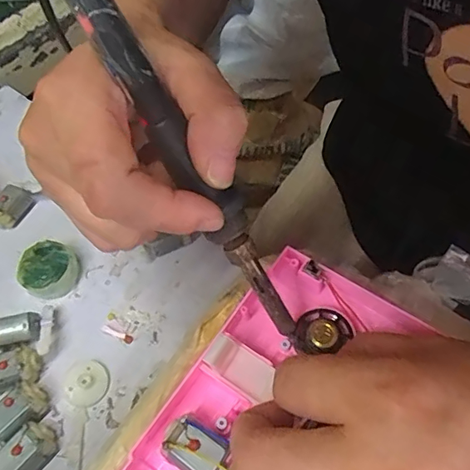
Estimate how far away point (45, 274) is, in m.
0.291
